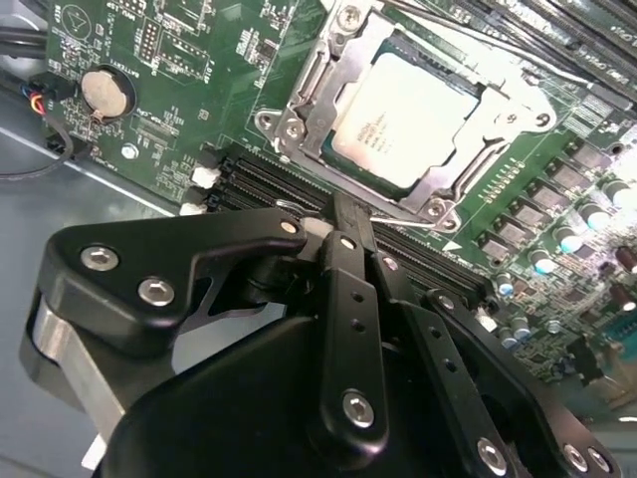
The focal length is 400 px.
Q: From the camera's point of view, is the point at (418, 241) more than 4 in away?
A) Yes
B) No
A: A
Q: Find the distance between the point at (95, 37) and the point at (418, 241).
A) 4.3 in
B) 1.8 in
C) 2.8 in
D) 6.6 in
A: D
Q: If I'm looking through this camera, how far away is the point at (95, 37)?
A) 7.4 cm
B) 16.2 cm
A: B
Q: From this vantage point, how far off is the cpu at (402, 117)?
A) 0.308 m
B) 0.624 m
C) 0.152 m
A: C
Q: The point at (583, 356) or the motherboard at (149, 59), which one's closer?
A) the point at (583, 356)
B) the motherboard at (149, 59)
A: B
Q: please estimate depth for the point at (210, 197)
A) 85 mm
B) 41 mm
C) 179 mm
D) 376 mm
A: C
